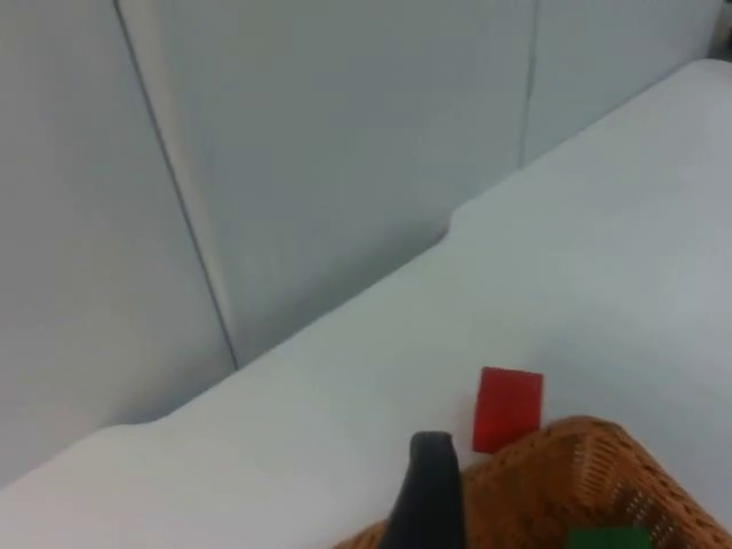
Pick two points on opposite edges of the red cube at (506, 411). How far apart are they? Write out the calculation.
Physical size ≈ 4.7 cm
Opposite edges: (475, 408), (540, 416)
Size in the image = sqrt((540 - 475)^2 + (416 - 408)^2) = 65 px
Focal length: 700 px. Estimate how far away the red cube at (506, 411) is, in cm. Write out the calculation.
Depth = focal length * physical size / size in the image = 700 * 4.7 / 65 = 50.6 cm
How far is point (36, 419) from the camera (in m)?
0.56
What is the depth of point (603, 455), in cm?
48.8
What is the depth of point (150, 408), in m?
0.64
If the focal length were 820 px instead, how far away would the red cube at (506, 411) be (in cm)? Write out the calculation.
Depth = focal length * physical size / size in the image = 820 * 4.7 / 65 = 59.3 cm
